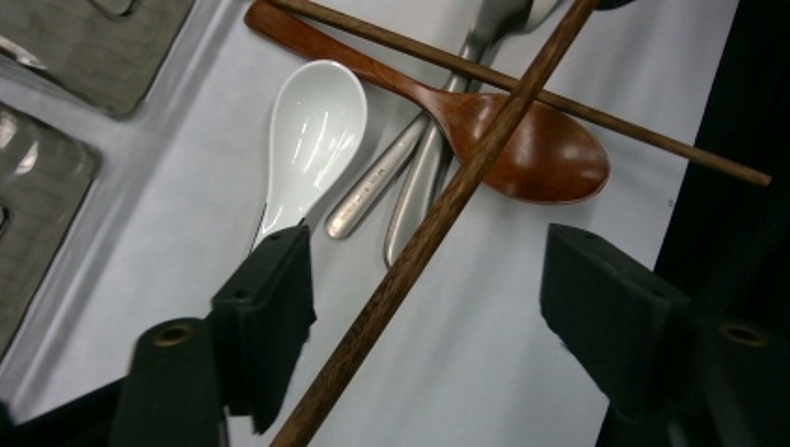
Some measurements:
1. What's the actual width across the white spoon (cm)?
approx. 3.6 centimetres
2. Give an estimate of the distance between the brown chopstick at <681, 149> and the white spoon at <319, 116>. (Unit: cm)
approx. 14.7 centimetres
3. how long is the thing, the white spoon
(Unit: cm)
approx. 6.7 centimetres
